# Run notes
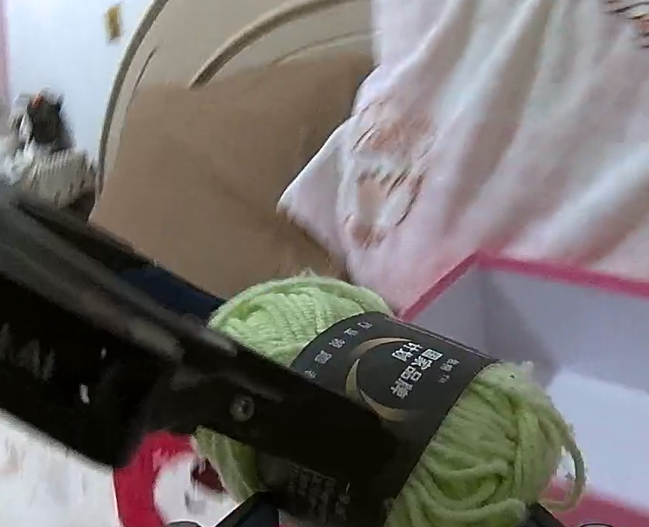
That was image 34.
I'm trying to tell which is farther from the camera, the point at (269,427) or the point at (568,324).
The point at (568,324) lies farther out.
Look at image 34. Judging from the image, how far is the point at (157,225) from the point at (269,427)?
Around 70.7 cm.
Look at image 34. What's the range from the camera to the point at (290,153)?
62.4 cm.
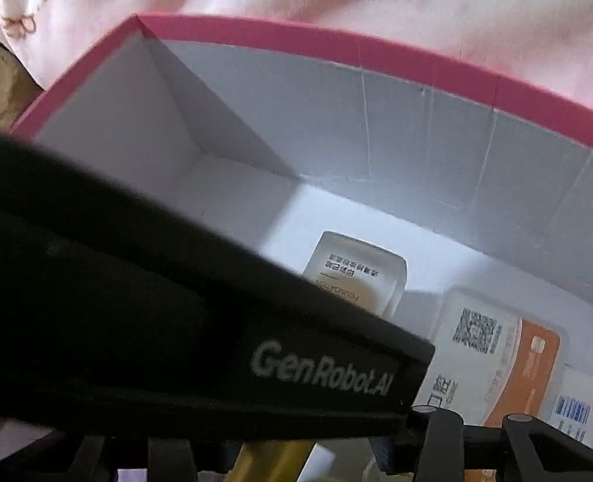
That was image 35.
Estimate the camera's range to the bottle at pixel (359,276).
Approximately 15.3 cm.
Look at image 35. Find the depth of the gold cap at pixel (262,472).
It's 10.8 cm away.
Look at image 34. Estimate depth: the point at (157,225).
Estimated at 76.4 cm.
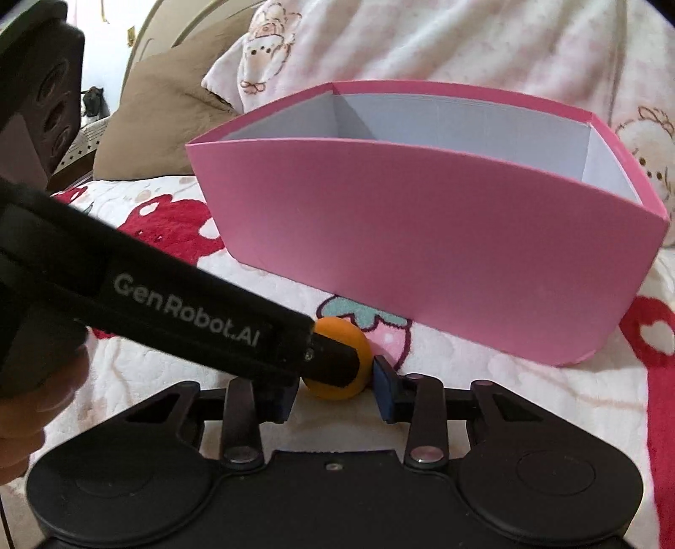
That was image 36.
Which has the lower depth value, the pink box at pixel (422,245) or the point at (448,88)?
The pink box at pixel (422,245).
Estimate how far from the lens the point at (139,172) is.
Looks like 48.6 cm.
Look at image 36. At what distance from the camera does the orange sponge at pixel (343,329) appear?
Somewhere near 14.1 cm.
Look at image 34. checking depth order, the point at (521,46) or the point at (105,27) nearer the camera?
The point at (521,46) is in front.
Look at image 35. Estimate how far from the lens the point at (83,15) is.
Somewhere near 20.1 cm.
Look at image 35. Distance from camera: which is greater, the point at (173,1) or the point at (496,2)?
It's the point at (173,1).
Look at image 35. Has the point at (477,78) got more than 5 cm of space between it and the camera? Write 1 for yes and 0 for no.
1
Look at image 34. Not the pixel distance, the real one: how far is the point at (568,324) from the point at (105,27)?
My estimate is 124.5 cm.
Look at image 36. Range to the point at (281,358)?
I'd say 8.0 cm.
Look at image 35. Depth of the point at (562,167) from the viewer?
Estimated at 13.1 cm.
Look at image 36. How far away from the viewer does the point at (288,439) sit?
Maybe 14.2 cm.
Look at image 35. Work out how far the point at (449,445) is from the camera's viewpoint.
Around 7.4 cm.
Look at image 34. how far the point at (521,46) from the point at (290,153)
roughly 28.3 cm
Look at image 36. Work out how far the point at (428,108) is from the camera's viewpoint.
26.4 cm.
